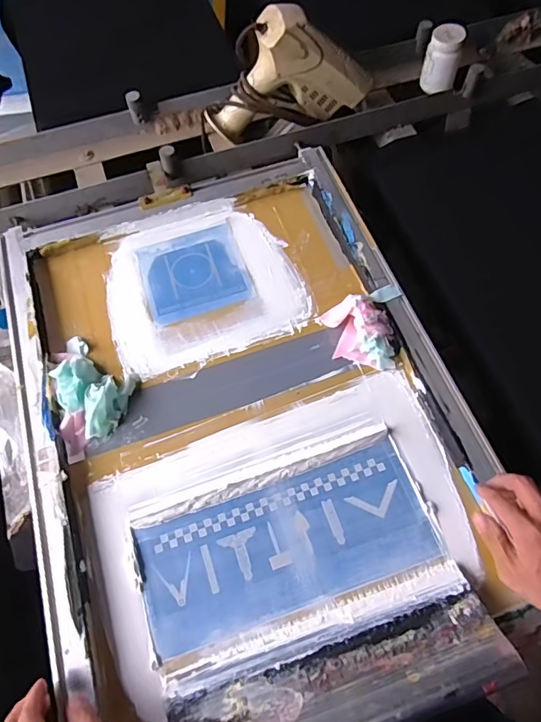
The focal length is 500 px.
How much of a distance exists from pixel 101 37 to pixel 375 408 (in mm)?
991

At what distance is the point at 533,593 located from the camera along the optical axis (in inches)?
17.83

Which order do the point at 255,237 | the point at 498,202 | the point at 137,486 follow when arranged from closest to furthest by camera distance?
the point at 137,486
the point at 255,237
the point at 498,202

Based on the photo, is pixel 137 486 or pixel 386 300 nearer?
pixel 137 486

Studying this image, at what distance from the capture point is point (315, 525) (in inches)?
23.06

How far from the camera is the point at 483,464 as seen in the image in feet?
1.932

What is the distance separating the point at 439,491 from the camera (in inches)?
23.57

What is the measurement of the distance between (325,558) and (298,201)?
1.811ft

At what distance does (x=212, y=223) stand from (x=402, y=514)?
1.726 ft

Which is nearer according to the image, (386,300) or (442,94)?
(386,300)

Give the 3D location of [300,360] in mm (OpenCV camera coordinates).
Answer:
(43, 0, 694)

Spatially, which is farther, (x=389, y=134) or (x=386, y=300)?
(x=389, y=134)

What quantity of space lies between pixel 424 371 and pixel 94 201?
0.604 meters

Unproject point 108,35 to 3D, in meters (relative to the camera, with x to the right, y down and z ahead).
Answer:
(-0.348, -0.699, 1.066)

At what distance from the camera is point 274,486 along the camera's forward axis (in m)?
0.606

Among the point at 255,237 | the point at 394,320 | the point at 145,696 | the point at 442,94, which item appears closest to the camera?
the point at 145,696

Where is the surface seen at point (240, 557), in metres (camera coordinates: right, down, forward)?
(-0.034, 0.227, 0.573)

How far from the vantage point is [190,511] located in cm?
59.2

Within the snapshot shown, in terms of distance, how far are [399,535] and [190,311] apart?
414mm

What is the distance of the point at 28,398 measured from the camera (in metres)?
0.646

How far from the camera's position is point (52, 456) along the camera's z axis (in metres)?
0.612

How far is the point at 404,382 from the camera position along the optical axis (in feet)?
2.190

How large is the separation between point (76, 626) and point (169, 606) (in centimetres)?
9.8
